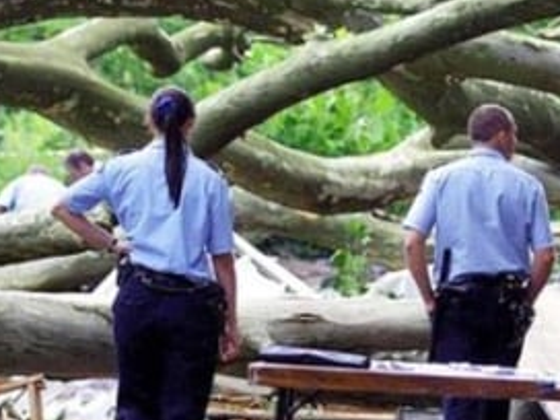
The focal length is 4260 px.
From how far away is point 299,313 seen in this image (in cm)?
2680

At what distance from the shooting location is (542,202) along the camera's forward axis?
20.5 meters

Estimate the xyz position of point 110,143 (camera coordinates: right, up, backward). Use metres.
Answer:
(-1.03, 0.41, -25.93)

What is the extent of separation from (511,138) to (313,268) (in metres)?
29.8

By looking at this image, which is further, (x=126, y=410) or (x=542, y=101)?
(x=542, y=101)

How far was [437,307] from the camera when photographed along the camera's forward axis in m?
20.4

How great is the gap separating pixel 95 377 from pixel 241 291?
4.05 m

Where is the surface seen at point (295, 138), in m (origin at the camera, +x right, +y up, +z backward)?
(0.17, 0.79, -47.20)

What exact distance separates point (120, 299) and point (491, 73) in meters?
7.67

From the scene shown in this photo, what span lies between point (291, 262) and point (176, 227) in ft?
110

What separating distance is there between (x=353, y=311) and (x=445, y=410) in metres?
6.74

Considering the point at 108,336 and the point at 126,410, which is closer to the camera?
the point at 126,410

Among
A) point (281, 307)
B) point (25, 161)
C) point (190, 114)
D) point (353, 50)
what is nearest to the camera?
point (190, 114)

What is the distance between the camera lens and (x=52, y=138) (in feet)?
225

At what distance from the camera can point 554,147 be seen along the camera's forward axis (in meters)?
29.3

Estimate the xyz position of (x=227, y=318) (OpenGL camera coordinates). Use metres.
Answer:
(-0.23, -0.47, -18.42)

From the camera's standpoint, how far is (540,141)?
2916 cm

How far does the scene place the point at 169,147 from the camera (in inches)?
721

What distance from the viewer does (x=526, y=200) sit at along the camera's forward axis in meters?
20.5

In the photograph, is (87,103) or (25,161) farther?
(25,161)

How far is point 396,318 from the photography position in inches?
1069

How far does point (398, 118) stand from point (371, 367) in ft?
63.3

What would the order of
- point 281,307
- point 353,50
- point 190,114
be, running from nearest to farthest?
1. point 190,114
2. point 353,50
3. point 281,307
